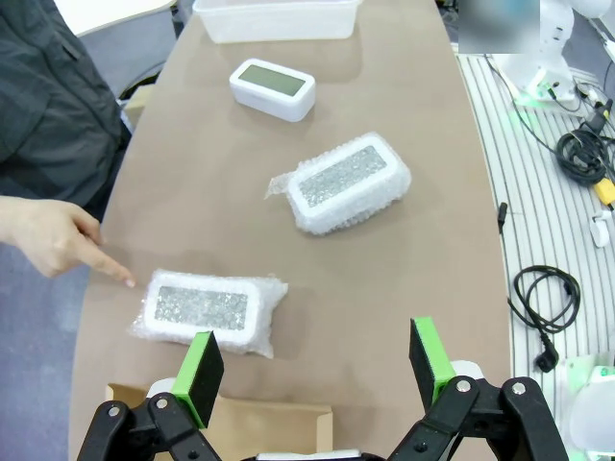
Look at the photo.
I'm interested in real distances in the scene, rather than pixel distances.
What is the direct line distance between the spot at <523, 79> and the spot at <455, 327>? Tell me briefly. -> Estimated: 68.3 cm.
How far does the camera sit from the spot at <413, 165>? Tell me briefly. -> Close to 49.7 cm.
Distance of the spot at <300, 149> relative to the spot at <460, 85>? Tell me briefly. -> That's roughly 33.0 cm.
